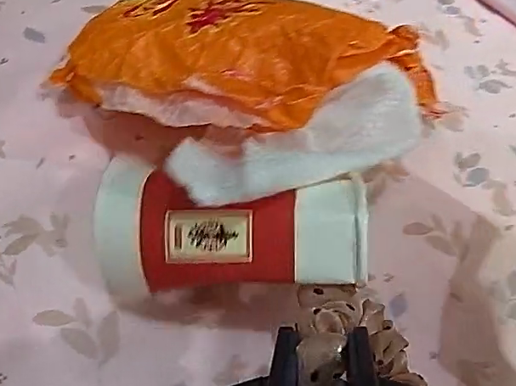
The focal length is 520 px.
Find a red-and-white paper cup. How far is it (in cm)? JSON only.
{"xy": [309, 234], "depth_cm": 16.1}
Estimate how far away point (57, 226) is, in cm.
19.5
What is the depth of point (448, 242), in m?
0.244
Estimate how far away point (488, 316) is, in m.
0.227
